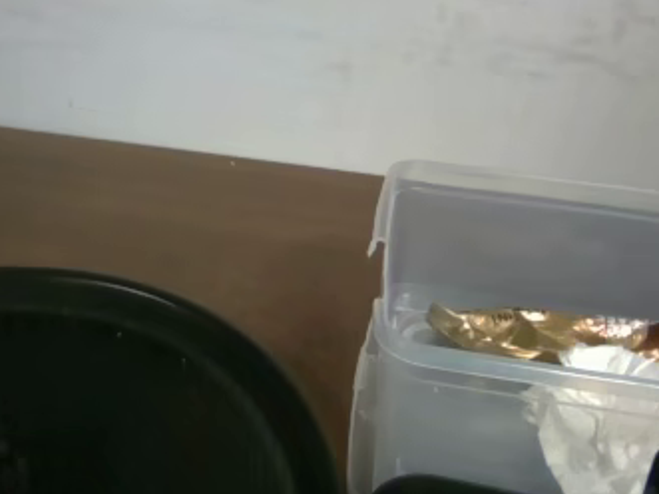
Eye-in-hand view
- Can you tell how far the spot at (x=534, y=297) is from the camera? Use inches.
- ~16.5 in.
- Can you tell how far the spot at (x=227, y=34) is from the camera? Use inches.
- ~23.1 in.
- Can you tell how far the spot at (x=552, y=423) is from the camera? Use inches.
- ~9.1 in.
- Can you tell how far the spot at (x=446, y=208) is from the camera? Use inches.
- ~15.4 in.
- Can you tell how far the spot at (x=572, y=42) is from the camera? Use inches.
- ~21.4 in.
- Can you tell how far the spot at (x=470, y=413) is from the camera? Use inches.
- ~9.2 in.
